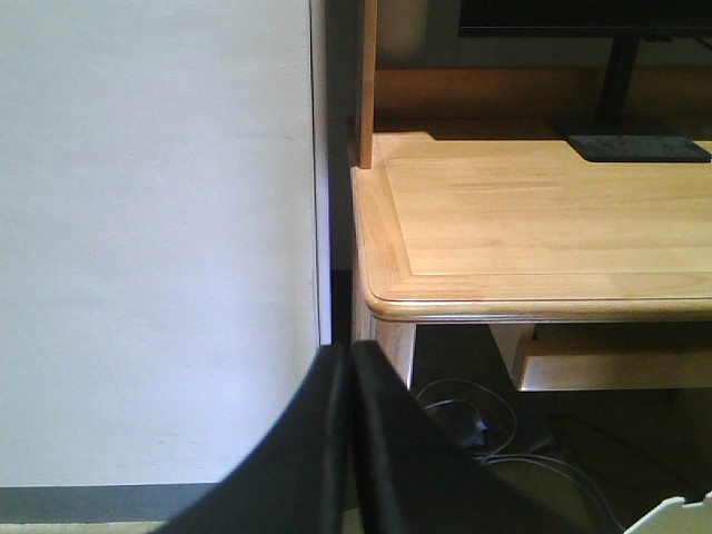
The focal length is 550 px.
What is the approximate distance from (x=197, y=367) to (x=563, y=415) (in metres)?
0.89

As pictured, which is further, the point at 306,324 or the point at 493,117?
the point at 493,117

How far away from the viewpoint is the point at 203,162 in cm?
66.1

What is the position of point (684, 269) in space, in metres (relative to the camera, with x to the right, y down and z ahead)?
(0.312, 0.024, 0.509)

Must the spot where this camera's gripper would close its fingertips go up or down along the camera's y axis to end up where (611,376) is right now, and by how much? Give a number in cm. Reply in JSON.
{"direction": "down", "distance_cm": 9.4}

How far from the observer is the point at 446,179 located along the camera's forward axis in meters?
0.69

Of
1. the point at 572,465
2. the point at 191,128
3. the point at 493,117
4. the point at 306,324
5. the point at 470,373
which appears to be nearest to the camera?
the point at 191,128

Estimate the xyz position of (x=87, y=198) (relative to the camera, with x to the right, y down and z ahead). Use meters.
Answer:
(-0.320, -0.056, 0.688)

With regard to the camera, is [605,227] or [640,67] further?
[640,67]

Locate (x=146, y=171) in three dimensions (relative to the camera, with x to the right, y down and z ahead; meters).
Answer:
(-0.239, -0.087, 0.666)

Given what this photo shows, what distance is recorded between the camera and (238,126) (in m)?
0.70

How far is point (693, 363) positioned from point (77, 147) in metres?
0.68

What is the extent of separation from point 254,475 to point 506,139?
805 mm

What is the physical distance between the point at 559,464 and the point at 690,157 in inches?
29.32

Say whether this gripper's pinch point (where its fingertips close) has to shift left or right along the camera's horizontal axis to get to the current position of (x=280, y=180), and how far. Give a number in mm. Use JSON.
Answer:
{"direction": "left", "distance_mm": 79}

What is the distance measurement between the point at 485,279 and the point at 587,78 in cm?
54.5

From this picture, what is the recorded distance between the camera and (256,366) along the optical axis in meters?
0.86

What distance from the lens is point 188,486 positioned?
980 millimetres

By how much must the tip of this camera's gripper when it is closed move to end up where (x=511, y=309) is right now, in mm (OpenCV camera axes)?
(140, 26, 346)

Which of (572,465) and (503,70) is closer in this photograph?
(503,70)

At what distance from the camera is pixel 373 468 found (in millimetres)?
75

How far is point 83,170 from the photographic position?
0.66m

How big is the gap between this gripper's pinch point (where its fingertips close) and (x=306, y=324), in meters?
0.72

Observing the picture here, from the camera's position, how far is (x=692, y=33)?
70.6cm

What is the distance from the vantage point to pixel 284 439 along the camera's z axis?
0.264 ft

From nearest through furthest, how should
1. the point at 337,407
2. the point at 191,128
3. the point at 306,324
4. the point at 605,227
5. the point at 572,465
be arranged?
the point at 337,407
the point at 605,227
the point at 191,128
the point at 306,324
the point at 572,465

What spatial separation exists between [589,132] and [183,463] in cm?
84.5
